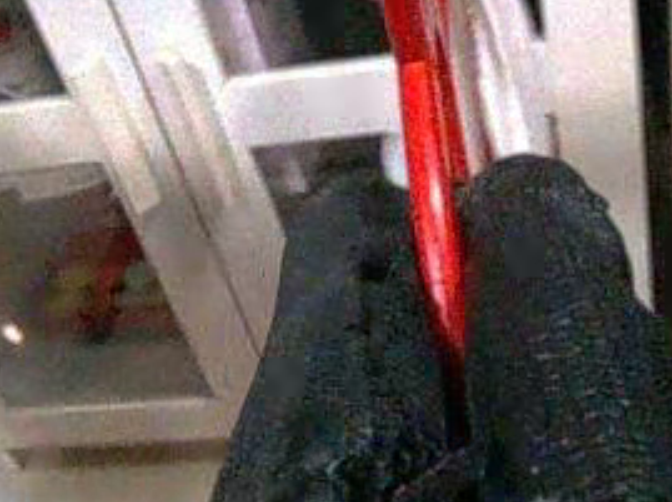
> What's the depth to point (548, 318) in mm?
67 millimeters.
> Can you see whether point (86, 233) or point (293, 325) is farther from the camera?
Point (86, 233).
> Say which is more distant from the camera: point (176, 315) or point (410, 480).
Point (176, 315).
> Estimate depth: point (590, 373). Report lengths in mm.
63 millimeters.
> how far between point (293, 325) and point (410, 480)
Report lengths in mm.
17 millimeters.
